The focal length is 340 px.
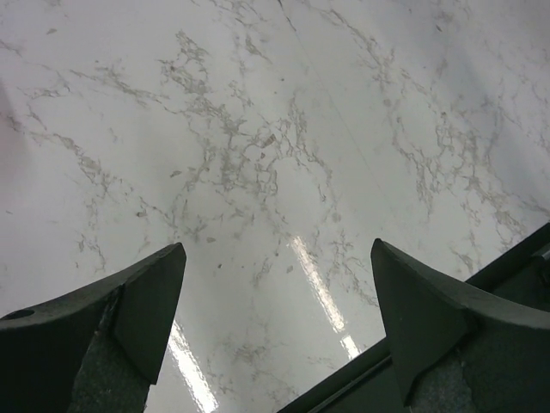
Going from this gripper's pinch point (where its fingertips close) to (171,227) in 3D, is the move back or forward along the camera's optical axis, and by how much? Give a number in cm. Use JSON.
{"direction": "forward", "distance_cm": 25.1}

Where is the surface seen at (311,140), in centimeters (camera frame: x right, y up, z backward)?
(4.3, 9.1, -46.0)

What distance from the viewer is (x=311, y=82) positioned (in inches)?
18.69

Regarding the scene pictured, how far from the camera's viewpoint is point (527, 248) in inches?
20.28

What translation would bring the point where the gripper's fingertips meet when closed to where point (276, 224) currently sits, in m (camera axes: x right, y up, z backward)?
(-0.003, -0.003, -0.280)

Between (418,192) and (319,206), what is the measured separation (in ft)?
0.510

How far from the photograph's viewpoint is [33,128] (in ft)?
1.258

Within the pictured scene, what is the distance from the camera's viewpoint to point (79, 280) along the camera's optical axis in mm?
369

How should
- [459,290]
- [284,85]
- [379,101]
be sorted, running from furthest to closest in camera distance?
1. [379,101]
2. [284,85]
3. [459,290]

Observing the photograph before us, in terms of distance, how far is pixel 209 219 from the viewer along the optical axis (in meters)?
0.412

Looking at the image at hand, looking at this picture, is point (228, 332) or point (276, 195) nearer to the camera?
point (228, 332)

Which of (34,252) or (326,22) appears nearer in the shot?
(34,252)

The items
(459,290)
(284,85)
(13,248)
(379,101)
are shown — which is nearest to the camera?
(459,290)

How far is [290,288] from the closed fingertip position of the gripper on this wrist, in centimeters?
28.4

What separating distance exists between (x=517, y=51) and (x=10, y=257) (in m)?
0.803

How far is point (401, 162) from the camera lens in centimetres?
48.7

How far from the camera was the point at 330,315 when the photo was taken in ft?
1.402

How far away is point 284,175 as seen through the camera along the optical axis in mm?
443

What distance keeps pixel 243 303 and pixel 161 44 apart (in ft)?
1.136

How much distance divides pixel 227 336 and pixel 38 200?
0.263m

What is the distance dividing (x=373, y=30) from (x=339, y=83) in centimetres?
11.3

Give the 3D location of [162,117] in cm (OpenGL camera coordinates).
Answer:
(-14.6, 11.3, -41.9)

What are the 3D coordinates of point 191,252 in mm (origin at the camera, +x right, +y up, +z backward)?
(-106, -53, -401)

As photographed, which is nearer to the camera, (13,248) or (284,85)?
(13,248)

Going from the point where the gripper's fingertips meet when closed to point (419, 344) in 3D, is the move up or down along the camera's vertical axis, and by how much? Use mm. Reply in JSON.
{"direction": "down", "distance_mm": 22}

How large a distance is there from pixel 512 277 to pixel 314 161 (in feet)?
1.139

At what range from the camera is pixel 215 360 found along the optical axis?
1.272ft
